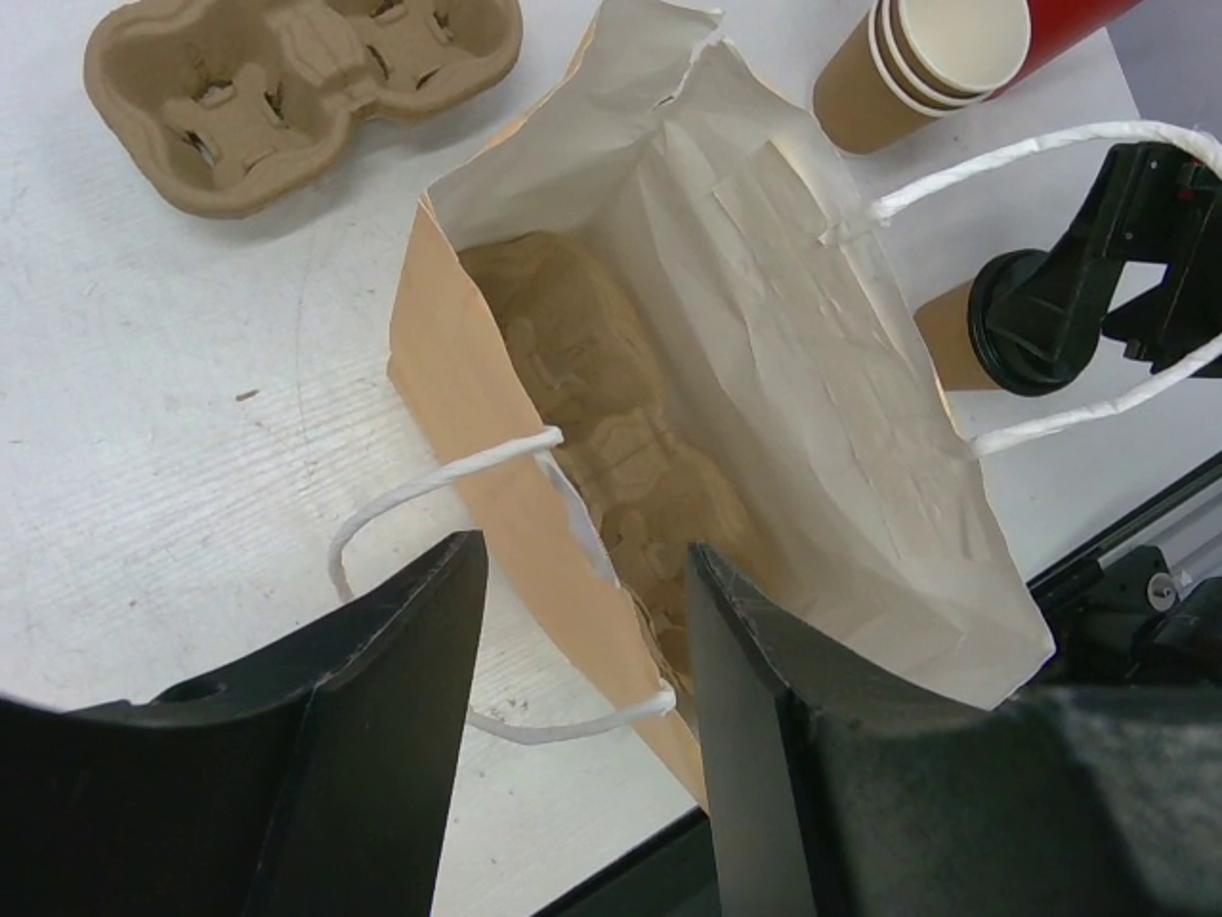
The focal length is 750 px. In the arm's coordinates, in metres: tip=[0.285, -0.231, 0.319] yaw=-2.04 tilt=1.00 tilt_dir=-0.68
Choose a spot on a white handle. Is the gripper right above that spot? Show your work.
White handle: pixel (659, 705)
Where the gripper would land: (447, 535)
Offset right in the image ≈ 0.029 m
Offset up in the image ≈ -0.039 m
Image right, in the arm's axes = (cos(yaw), sin(yaw)) = (cos(-2.04), sin(-2.04)) = (-0.452, -0.892)
Image up, in the arm's axes = (-sin(yaw), cos(yaw)) = (0.892, -0.452)
Move = offset right × image right + offset up × image up = 0.029 × (-0.452, -0.892) + (-0.039) × (0.892, -0.452) = (-0.048, -0.008) m
Target = tip + move = (0.285, -0.231) + (-0.048, -0.008) = (0.237, -0.239) m
Distance to move = √((-0.048)² + (-0.008)²) = 0.049 m
Lined up (within 0.02 m)? 0.049 ≥ 0.02, so no
